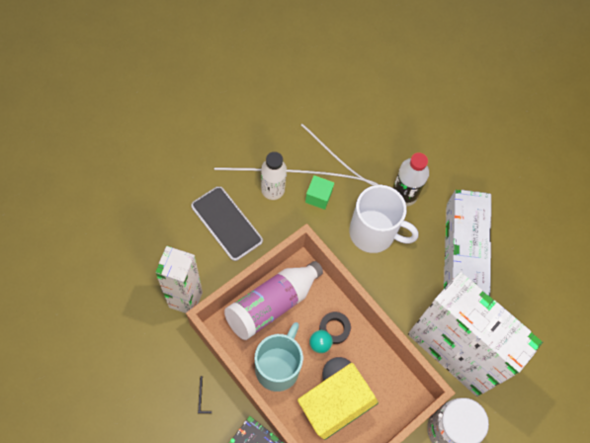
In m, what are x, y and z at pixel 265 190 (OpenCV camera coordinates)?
(-0.055, -0.057, 1.337)

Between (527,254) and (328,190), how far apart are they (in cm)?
39.5

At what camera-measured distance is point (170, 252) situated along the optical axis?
1106mm

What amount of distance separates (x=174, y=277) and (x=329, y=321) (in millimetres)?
317

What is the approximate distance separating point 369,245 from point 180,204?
360 mm

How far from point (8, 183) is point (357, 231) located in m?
0.651

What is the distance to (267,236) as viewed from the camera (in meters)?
1.332

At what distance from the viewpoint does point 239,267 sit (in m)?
1.306

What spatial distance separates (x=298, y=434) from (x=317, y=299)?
0.779 feet

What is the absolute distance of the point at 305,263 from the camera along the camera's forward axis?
4.305 feet

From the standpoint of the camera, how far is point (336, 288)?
129.7 cm

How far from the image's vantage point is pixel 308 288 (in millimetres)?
1254

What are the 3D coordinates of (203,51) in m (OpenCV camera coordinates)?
(-0.188, -0.347, 1.484)

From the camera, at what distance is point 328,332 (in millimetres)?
1244

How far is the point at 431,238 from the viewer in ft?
4.420

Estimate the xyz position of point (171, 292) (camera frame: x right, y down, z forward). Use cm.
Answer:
(-20.0, 11.5, 117.0)

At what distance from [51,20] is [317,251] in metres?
0.747

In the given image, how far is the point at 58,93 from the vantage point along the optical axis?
142.8 cm
